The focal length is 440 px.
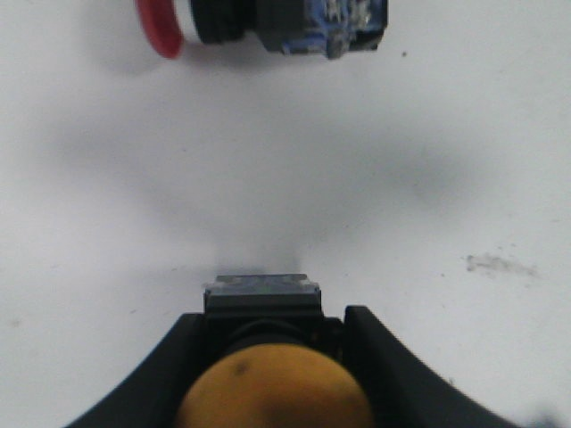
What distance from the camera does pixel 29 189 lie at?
0.174 metres

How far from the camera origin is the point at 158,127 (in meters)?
0.171

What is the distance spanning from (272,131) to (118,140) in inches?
2.36

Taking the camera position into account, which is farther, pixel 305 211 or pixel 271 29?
pixel 305 211

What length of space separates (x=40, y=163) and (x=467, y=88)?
0.165m

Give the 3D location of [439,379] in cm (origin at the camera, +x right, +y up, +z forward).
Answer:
(2.7, -3.2, 7.8)

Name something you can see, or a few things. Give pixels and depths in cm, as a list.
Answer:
- held yellow button [272,388]: 7.5 cm

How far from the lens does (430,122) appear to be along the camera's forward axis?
0.542ft

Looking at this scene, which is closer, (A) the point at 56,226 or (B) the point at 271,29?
(B) the point at 271,29

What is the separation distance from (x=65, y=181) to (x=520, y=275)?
0.179 meters

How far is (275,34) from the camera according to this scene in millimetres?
134

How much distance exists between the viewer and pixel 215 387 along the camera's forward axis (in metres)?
0.075

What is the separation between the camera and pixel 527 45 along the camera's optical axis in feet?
0.523

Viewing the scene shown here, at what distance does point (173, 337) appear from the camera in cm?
9.6

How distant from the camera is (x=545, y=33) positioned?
0.159 metres

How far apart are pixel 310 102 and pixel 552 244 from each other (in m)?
0.105

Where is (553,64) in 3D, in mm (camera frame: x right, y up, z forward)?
(96, 47, 159)
